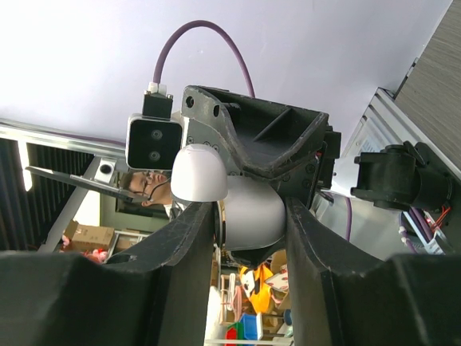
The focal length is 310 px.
Report fingertip-to-case @ (x=251, y=214) range. Measure in millimetres.

24

